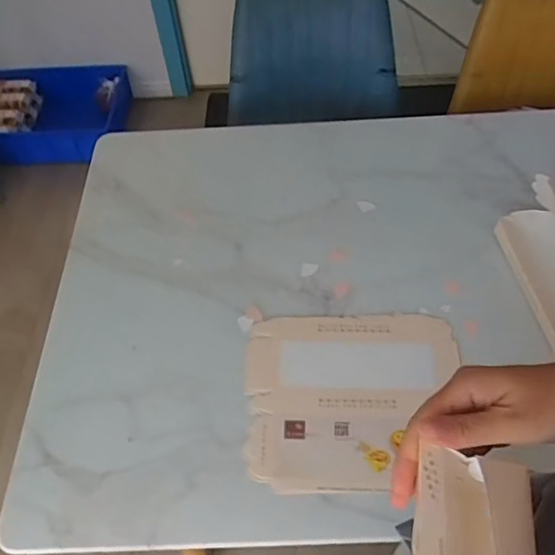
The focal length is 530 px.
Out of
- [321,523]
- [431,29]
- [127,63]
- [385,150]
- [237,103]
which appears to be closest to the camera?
[321,523]

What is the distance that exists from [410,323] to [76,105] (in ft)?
6.50

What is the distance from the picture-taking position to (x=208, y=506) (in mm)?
637

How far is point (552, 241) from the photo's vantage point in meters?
0.81

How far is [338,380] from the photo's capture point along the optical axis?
72.3cm

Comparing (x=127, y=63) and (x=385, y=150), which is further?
(x=127, y=63)

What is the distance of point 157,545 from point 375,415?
12.14 inches

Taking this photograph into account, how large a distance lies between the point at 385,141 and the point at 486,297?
1.174 feet

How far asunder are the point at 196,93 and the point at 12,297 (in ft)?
3.76

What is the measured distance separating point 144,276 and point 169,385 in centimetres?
19.7

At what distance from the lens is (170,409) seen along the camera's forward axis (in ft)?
2.33

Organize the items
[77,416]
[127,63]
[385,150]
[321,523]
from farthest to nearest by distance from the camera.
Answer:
[127,63] > [385,150] > [77,416] > [321,523]

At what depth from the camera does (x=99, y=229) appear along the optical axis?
88.3 centimetres

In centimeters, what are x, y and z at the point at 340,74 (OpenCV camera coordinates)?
(13.5, -43.6, 113.3)

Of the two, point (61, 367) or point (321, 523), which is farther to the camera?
point (61, 367)

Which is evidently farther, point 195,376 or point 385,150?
point 385,150

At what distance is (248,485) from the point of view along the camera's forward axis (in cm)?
64.6

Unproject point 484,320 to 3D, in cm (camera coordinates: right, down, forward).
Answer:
(29.7, 6.1, 75.8)

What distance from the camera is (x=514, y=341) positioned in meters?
0.74

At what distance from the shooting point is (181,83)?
2.22 meters

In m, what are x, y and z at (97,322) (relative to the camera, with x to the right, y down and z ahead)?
(-0.267, 0.067, 0.785)

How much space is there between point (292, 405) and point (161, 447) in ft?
0.58

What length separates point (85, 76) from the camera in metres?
2.12
